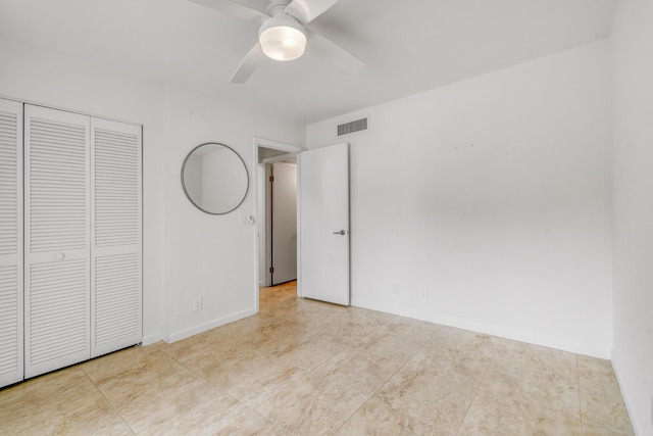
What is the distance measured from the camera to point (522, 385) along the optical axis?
1902 millimetres

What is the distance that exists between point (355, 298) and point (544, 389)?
2.00m

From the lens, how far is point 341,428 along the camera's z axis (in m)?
1.55

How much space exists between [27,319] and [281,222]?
3125mm

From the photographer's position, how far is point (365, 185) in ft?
11.3

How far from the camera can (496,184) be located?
2.58m

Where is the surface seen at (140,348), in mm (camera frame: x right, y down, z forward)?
(-1630, 1144, 2539)

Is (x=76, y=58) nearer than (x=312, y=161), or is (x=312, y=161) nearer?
(x=76, y=58)

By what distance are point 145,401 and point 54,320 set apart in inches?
41.2

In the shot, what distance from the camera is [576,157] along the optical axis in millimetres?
2236

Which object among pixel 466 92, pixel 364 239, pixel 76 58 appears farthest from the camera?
pixel 364 239

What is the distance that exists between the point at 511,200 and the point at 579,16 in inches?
51.7

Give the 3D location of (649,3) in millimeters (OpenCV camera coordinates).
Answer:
(1430, -949, 1284)

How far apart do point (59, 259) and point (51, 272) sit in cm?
10

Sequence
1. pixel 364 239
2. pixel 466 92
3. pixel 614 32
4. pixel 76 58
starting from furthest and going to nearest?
pixel 364 239 > pixel 466 92 > pixel 76 58 > pixel 614 32

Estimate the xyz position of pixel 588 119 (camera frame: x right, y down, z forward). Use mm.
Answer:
(1978, -740, 2191)

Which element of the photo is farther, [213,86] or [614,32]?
[213,86]

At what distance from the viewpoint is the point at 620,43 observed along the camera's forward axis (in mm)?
1767

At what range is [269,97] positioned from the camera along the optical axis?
119 inches

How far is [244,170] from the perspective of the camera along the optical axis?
3229mm

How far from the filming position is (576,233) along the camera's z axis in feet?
7.36

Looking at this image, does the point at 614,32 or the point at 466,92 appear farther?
the point at 466,92

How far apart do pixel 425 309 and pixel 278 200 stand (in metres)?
2.81
